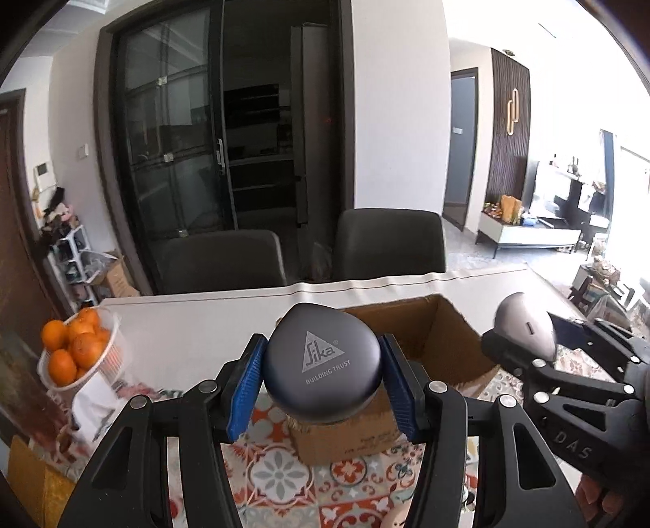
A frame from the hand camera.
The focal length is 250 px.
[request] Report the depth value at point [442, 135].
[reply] 119.3 centimeters
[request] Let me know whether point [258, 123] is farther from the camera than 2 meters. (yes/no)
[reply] Yes
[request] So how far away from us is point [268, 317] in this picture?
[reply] 52.9 centimeters
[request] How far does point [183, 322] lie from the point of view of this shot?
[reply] 50.9 centimeters
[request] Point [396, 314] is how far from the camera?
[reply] 32.6 centimeters
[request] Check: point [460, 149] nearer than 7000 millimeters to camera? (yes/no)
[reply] Yes
